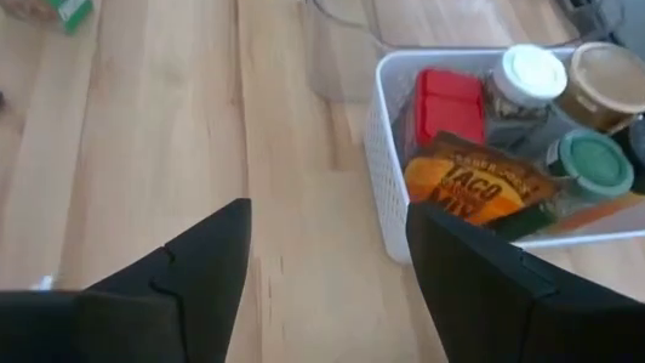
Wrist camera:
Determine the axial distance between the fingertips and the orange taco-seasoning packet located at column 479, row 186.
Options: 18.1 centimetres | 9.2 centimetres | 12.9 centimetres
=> 12.9 centimetres
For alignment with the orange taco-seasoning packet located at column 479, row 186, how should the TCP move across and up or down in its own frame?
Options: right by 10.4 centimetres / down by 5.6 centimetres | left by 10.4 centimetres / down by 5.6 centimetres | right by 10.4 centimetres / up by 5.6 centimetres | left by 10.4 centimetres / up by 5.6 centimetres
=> right by 10.4 centimetres / down by 5.6 centimetres
